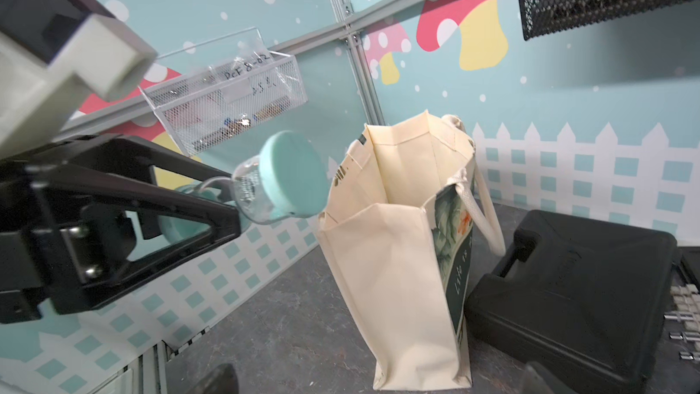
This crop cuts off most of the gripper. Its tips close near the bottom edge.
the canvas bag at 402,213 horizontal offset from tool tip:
right: 0.019 m
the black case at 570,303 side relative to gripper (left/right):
right
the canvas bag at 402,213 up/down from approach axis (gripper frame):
down: 0.028 m
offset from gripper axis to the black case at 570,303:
right: 0.226 m, down: 0.151 m
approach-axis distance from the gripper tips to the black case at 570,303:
0.211 m
